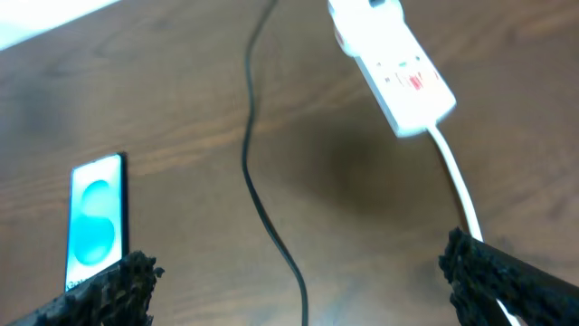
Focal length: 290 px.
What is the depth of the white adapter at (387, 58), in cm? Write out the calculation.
Physical size: about 6.6 cm
Opposite edges: (363, 73), (417, 42)
Apparent size = sqrt((417 - 363)^2 + (73 - 42)^2) = 62 px
Depth = focal length * physical size / apparent size = 290 * 6.6 / 62 = 30.9 cm
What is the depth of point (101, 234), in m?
0.33
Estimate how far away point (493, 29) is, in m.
0.33
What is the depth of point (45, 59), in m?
0.48
